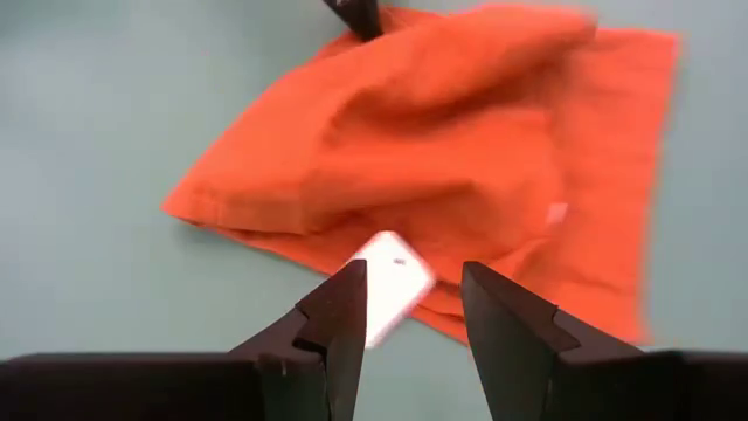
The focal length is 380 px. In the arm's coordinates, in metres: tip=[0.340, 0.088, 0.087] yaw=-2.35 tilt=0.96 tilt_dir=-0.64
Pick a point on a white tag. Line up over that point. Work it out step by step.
White tag: at (409, 288)
Going straight down, the gripper lands at: (437, 356)
Gap right in the image: about -0.013 m
Gap up in the image: about 0.034 m
Image right, in the arm's axes = (cos(yaw), sin(yaw)) = (cos(-2.35), sin(-2.35)) = (-0.703, -0.711)
Image up, in the arm's axes = (-sin(yaw), cos(yaw)) = (0.711, -0.703)
Move = gap right * image right + gap up * image up = -0.013 * (-0.703, -0.711) + 0.034 * (0.711, -0.703) = (0.033, -0.015) m
Goal = tip + move = (0.340, 0.088) + (0.033, -0.015) = (0.373, 0.073) m
Length of the move = sqrt(0.033^2 + (-0.015)^2) = 0.036 m
Lined up before moving (within 0.02 m)? 0.036 >= 0.02, so no
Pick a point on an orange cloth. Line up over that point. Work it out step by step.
Orange cloth: at (471, 121)
Going straight down, the gripper lands at: (437, 356)
Gap right in the image: about 0.033 m
Gap up in the image: about 0.135 m
Image right, in the arm's axes = (cos(yaw), sin(yaw)) = (cos(-2.35), sin(-2.35)) = (-0.703, -0.711)
Image up, in the arm's axes = (-sin(yaw), cos(yaw)) = (0.711, -0.703)
Move = gap right * image right + gap up * image up = 0.033 * (-0.703, -0.711) + 0.135 * (0.711, -0.703) = (0.073, -0.118) m
Goal = tip + move = (0.340, 0.088) + (0.073, -0.118) = (0.413, -0.030) m
Length of the move = sqrt(0.073^2 + (-0.118)^2) = 0.139 m
Lined up before moving (within 0.02 m)? 0.139 >= 0.02, so no
